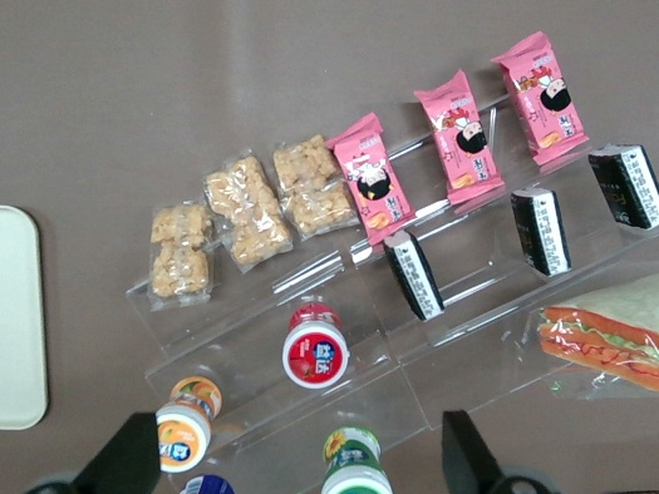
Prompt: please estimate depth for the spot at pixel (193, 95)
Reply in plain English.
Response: About 538 millimeters from the camera.

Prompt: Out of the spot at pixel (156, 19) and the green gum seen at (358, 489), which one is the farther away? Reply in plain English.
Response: I think the spot at pixel (156, 19).

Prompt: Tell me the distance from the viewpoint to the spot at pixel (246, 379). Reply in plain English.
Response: The camera is 575 millimeters from the spot at pixel (246, 379).

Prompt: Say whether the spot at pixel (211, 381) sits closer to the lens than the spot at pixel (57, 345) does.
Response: yep

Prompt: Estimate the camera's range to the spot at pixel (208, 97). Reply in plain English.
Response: Depth: 538 millimeters.

